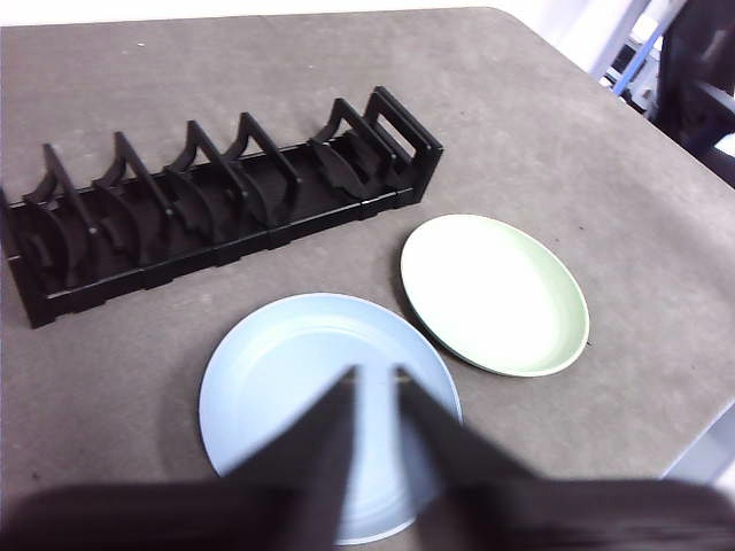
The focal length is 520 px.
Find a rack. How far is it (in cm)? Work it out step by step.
Location: (118, 235)
Edges: (199, 125), (242, 255)
Size in the image = sqrt((242 - 199)**2 + (255 - 125)**2) = 137 px
Real size ~ 12.1 cm
Distance = focal length * real size / size in the image = 520 * 12.1 / 137 = 45.9 cm
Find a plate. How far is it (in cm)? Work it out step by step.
Location: (488, 289)
Edges: (409, 239), (580, 353)
Size in the image = sqrt((580 - 409)**2 + (353 - 239)**2) = 206 px
Real size ~ 20.1 cm
Distance = focal length * real size / size in the image = 520 * 20.1 / 206 = 50.7 cm
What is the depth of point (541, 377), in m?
0.493
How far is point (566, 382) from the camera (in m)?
0.497
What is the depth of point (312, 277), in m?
0.497
